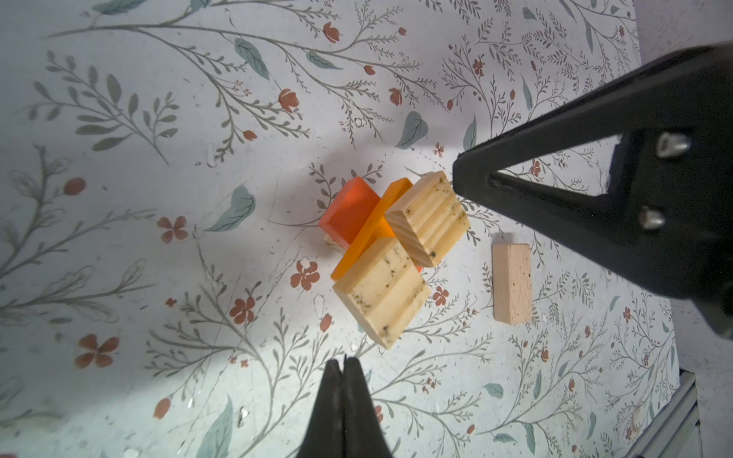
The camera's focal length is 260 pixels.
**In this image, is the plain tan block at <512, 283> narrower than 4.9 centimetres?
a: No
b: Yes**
b

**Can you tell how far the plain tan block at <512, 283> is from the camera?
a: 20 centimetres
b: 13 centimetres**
a

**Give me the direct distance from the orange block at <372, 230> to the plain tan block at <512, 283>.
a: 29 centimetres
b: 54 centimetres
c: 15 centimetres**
c

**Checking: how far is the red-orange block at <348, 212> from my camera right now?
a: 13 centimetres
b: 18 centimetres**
a

